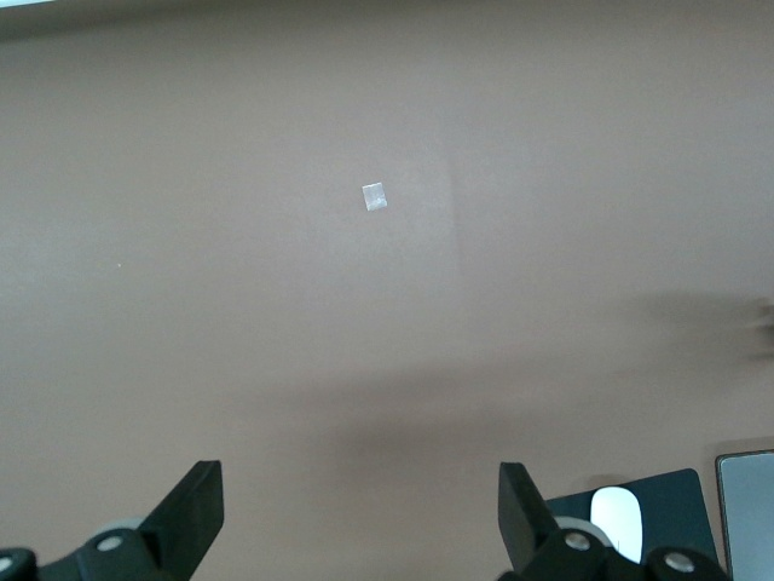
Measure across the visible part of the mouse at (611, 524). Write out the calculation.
Actual size ~ 5.3 cm
Opposite edges: (595, 524), (641, 524)
Apparent size = 641 - 595 = 46 px
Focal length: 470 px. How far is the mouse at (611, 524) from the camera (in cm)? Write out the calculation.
Depth = focal length * actual size / apparent size = 470 * 5.3 / 46 = 54.2 cm
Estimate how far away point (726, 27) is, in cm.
53.1
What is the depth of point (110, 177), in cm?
57.2
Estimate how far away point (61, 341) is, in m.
0.584
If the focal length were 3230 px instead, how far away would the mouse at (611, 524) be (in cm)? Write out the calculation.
Depth = focal length * actual size / apparent size = 3230 * 5.3 / 46 = 372.2 cm
